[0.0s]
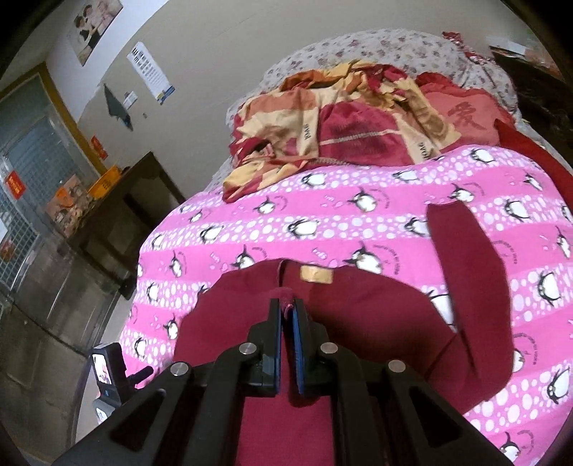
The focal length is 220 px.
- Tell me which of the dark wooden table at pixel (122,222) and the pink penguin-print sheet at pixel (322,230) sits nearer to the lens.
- The pink penguin-print sheet
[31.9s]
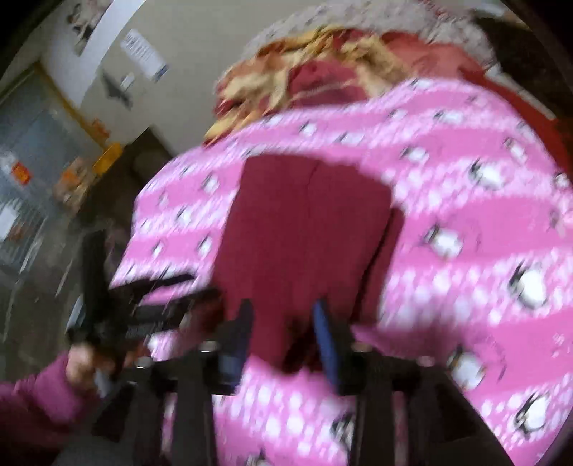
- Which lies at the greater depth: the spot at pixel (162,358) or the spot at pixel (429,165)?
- The spot at pixel (162,358)
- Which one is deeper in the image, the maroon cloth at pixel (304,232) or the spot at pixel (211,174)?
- The spot at pixel (211,174)
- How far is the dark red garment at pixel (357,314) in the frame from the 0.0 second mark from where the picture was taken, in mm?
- 240 mm
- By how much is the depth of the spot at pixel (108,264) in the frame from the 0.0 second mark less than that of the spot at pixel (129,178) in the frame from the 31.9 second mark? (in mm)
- 292 mm
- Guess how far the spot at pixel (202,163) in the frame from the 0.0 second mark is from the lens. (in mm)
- 1491 mm
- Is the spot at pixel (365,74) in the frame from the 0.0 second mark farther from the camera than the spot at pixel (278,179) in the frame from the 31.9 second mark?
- Yes
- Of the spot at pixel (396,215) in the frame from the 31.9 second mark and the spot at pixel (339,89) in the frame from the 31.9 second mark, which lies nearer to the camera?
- The spot at pixel (396,215) in the frame from the 31.9 second mark
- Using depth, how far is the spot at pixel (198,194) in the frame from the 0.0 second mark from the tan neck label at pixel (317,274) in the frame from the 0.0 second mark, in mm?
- 570 mm
